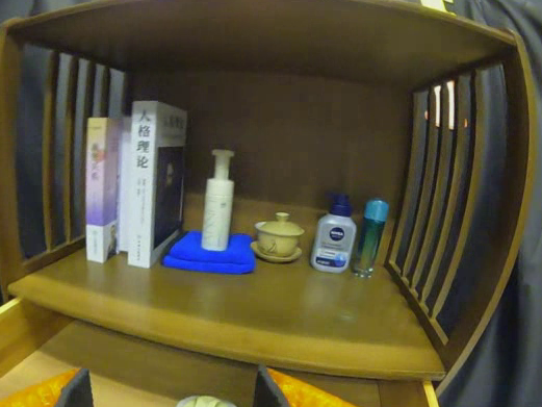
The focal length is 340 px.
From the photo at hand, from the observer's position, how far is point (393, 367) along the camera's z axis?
0.288 meters

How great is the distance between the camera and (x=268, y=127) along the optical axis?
1.994 feet

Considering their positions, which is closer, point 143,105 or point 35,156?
point 143,105

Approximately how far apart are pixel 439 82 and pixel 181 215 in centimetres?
51.8

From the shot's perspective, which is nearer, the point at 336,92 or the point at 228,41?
the point at 228,41

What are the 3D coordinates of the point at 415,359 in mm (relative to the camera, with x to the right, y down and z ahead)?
(166, 176, 303)

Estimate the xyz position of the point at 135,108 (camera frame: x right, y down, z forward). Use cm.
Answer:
(-17.4, -15.2, 42.0)

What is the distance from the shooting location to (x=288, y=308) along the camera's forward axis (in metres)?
0.397

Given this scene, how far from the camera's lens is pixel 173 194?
21.17 inches

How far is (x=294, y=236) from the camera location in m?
0.546

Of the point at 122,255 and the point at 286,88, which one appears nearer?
the point at 122,255

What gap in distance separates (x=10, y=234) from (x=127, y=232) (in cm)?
18.9

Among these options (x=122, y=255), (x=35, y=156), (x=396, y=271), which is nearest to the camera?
(x=122, y=255)

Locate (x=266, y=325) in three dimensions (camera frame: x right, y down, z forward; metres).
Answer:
(0.000, 0.149, 0.348)

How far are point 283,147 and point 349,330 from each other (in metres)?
0.382

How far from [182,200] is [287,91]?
0.304 m

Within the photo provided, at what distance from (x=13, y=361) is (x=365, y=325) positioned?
441 mm

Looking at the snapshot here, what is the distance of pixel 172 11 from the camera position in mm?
304

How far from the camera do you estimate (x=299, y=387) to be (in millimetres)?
117

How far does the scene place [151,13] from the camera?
0.300 metres

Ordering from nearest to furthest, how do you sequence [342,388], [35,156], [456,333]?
[456,333]
[342,388]
[35,156]

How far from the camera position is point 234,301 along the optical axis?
39.7 cm

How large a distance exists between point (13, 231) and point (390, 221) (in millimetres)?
606
